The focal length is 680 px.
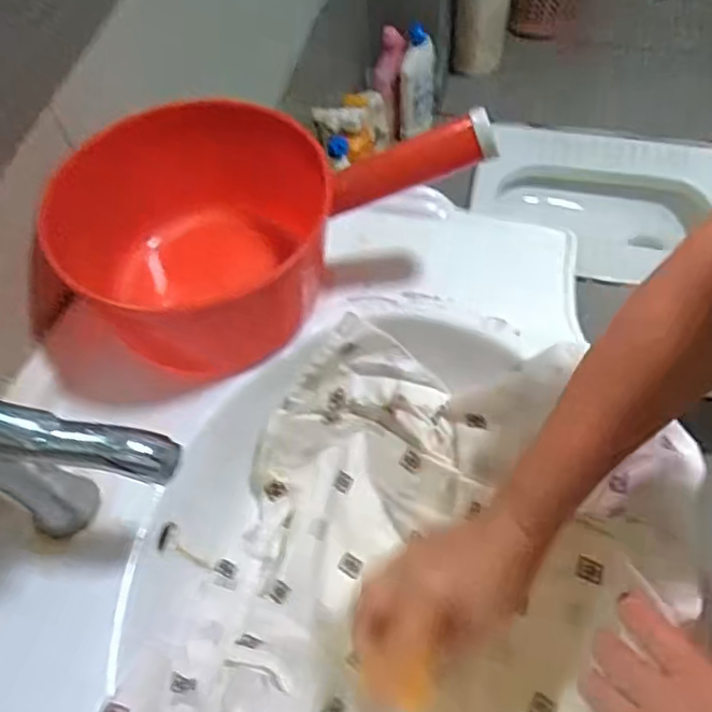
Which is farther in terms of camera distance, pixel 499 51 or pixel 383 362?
pixel 499 51

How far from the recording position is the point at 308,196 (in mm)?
541

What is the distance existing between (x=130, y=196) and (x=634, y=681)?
0.458 metres

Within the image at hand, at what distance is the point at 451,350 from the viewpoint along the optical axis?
532 millimetres

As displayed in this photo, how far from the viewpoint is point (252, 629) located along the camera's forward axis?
1.638 ft

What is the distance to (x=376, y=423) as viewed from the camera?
1.864 ft

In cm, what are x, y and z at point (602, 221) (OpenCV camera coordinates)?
(51.0, -27.9, 140.4)

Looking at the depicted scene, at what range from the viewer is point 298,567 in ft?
1.801

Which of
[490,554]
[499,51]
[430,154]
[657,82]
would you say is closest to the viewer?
[490,554]

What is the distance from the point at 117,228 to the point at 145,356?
0.100 m

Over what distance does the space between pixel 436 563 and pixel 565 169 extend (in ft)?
3.684

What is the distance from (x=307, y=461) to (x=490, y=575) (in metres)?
0.219

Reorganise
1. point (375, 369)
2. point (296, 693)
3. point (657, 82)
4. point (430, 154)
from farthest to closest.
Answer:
point (657, 82) → point (375, 369) → point (296, 693) → point (430, 154)

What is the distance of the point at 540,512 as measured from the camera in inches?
15.40

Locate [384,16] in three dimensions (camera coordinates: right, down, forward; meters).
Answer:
(0.057, -0.679, 1.359)

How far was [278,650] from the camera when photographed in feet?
1.662

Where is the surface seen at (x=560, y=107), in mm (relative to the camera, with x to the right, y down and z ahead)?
(527, -641, 1749)

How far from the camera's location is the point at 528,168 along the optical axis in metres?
1.359

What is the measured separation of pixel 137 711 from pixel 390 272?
1.149 feet

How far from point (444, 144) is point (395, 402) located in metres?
0.209

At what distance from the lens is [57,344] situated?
505 millimetres

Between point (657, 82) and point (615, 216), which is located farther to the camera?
point (657, 82)

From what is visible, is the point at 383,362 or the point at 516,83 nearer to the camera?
the point at 383,362
